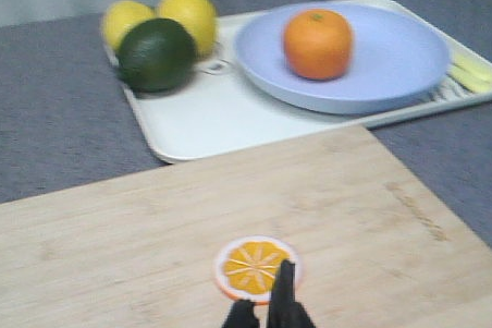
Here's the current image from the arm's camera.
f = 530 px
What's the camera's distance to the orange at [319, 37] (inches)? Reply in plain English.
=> I'd estimate 20.6 inches.
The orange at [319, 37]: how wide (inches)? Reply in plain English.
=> About 2.7 inches, judging by the image.
